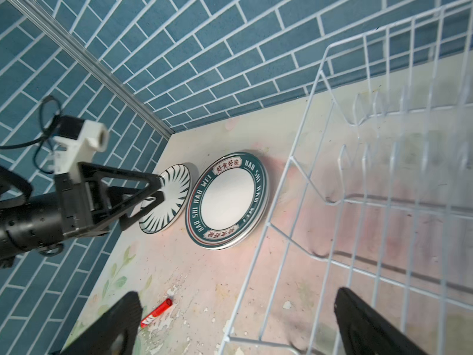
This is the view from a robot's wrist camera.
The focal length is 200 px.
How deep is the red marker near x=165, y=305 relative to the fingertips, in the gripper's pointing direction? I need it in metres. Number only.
0.189
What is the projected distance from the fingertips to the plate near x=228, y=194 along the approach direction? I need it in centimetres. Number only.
31.2
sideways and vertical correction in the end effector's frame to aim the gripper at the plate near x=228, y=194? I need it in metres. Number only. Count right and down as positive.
-0.008, 0.119
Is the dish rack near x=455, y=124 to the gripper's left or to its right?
right
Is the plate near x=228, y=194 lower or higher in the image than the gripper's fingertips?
higher
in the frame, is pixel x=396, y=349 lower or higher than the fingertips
lower
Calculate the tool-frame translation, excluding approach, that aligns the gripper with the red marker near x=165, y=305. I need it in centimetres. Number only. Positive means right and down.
-13.2, 28.1
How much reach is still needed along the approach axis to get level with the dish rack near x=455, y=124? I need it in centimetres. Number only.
21.2
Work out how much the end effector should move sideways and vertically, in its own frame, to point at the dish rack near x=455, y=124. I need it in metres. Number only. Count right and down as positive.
0.302, -0.036
